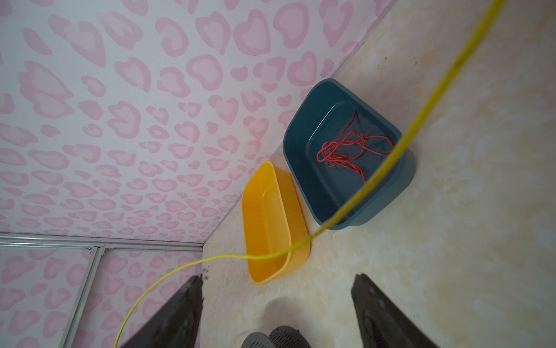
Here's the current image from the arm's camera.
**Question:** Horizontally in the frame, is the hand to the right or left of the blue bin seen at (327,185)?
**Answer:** left

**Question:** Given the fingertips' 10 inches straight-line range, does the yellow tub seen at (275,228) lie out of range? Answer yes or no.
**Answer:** yes

